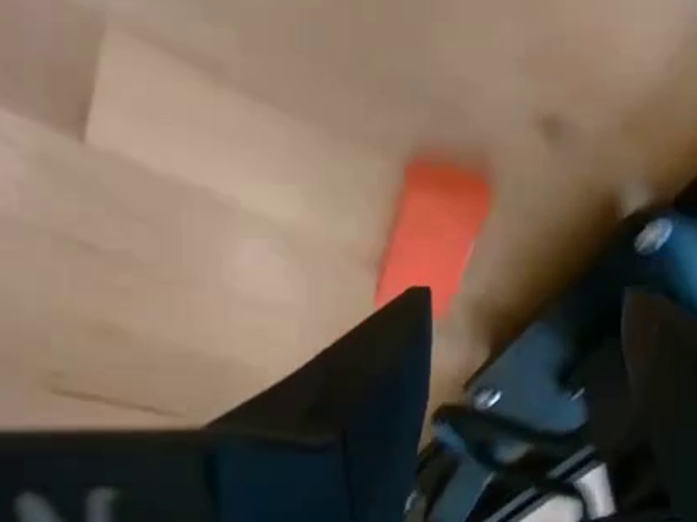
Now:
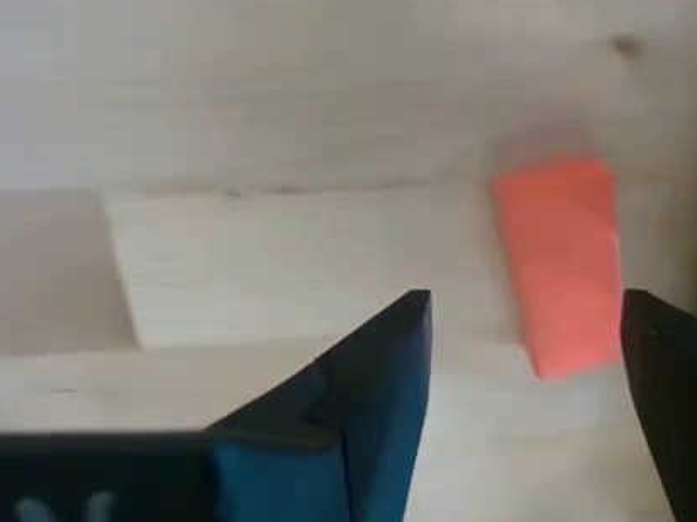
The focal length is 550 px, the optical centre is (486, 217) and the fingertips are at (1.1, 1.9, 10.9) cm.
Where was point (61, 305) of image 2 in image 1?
[33, 82]
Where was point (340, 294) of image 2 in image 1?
[261, 183]
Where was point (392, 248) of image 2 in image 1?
[314, 174]
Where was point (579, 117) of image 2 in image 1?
[492, 154]
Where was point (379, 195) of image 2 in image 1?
[323, 137]
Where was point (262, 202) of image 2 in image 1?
[232, 97]
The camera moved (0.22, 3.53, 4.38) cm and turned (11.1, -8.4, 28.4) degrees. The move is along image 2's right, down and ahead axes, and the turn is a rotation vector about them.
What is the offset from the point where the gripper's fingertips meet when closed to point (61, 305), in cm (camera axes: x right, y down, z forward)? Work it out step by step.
Match in image 1: (33, 82)
Lens distortion: small
With the camera's turn undone = (33, 82) rotated by (-11.1, 8.4, -28.4) degrees = (165, 385)
Disparity in x = 165 − 61 = 104 px
Pixels from centre = 165 − 486 = -321 px
Depth = (focal length × move right − pixels from centre × move ahead) / disparity = (550 × 0.22 − (-321) × 4.38) / 104 = (121 − (-1405.98)) / 104 = 1526.98 / 104 = 14.7 cm
Right of the camera = (x − centre x) × depth / focal length = (61 − 486) × 14.7 / 550 = -11.4 cm
Down from the camera = (y − centre y) × depth / focal length = (305 − 217) × 14.7 / 550 = 2.4 cm
Offset = (right, down, depth) − fingertips = (-11.4, 2.4, 14.7) − (1.1, 1.9, 10.9) = (-12.5, 0.5, 3.8) cm
Is that point where the fingertips would close? no
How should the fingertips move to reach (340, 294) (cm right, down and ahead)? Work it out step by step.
Match in image 1: (261, 183)
Lens distortion: small
With the camera's turn undone = (261, 183) rotated by (-11.1, 8.4, -28.4) degrees = (380, 375)
Disparity in y = 375 − 294 = 81 px
Pixels from centre = 375 − 217 = 158 px
Depth = (focal length × move down − pixels from centre × move ahead) / disparity = (550 × 3.53 − 158 × 4.38) / 81 = (1941.5 − 692.04) / 81 = 1249.46 / 81 = 15.4 cm
Right of the camera = (x − centre x) × depth / focal length = (340 − 486) × 15.4 / 550 = -4.1 cm
Down from the camera = (y − centre y) × depth / focal length = (294 − 217) × 15.4 / 550 = 2.2 cm
Offset = (right, down, depth) − fingertips = (-4.1, 2.2, 15.4) − (1.1, 1.9, 10.9) = (-5.2, 0.3, 4.5) cm
Is that point where the fingertips would close? no
